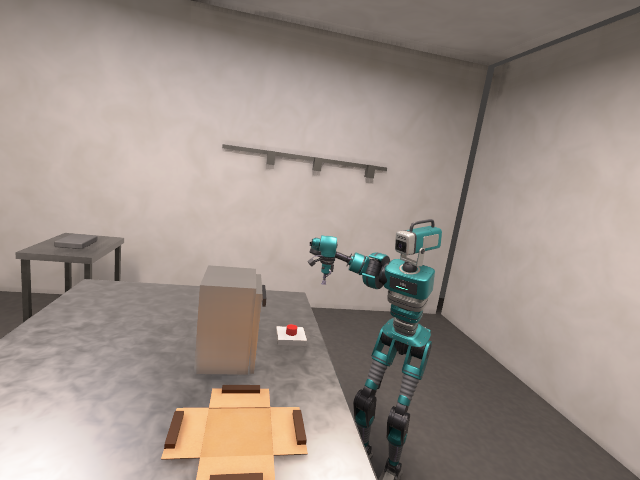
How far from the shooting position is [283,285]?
4.085 meters

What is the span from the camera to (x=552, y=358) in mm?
2904

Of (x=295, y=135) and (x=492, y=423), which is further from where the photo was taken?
(x=295, y=135)

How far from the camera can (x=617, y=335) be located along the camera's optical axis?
2424 millimetres

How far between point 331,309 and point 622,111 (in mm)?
3185

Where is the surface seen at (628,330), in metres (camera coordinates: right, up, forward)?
(2.072, -0.608, 2.359)

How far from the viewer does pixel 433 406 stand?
2.655 meters

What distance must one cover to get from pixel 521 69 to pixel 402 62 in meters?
1.186

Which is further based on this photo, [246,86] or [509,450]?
[246,86]

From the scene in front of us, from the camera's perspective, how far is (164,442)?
90.3cm

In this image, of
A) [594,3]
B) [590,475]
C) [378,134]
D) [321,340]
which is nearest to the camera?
[321,340]

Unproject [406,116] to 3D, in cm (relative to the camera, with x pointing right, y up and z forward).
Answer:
(96.2, 137.3, 390.6)

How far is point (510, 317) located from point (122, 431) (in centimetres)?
342.6

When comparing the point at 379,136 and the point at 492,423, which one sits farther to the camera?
the point at 379,136

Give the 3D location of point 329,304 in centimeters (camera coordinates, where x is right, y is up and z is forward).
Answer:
(11.5, -77.9, 424.5)

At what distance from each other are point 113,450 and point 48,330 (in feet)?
2.403

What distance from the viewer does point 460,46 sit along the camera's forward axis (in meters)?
3.510

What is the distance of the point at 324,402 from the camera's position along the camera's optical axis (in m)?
1.142

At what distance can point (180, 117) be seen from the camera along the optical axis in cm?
349.6

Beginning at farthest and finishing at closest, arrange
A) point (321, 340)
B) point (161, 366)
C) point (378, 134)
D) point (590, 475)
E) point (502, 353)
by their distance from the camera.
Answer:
point (378, 134)
point (502, 353)
point (590, 475)
point (321, 340)
point (161, 366)

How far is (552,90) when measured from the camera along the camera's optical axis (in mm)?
3151

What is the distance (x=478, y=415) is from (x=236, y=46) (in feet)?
12.699

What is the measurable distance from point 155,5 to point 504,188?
12.535ft
